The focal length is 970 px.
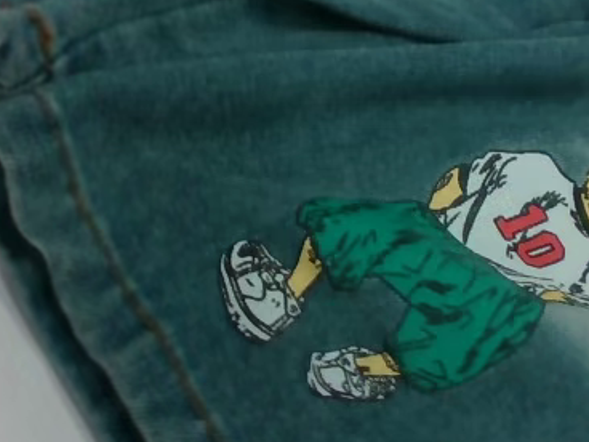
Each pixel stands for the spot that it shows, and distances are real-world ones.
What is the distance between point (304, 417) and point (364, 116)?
0.097 m

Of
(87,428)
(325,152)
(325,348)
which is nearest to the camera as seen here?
(87,428)

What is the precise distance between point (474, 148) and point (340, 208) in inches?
2.52

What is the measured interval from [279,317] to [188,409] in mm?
35

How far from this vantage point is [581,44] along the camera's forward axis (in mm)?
325

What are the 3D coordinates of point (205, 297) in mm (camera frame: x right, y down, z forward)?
(-20, 17, 222)

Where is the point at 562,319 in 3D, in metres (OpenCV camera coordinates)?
(0.076, 0.028, 0.275)

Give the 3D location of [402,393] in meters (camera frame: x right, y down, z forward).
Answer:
(0.026, 0.042, 0.234)

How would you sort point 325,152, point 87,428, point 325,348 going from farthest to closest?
point 325,152, point 325,348, point 87,428

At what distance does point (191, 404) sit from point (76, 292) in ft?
0.111

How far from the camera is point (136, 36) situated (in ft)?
0.815

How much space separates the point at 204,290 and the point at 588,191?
0.152 m

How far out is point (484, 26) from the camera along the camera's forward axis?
12.90 inches

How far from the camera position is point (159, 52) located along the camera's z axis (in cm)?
25.1

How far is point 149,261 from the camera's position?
0.717ft

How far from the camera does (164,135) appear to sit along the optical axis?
236 millimetres

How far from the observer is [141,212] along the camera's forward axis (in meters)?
0.223

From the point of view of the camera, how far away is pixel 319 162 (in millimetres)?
262

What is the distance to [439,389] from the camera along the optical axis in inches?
9.43

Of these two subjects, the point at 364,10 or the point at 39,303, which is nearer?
the point at 39,303

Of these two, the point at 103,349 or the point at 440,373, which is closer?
the point at 103,349

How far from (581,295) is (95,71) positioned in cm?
15.4

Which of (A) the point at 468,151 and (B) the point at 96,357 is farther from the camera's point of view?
(A) the point at 468,151
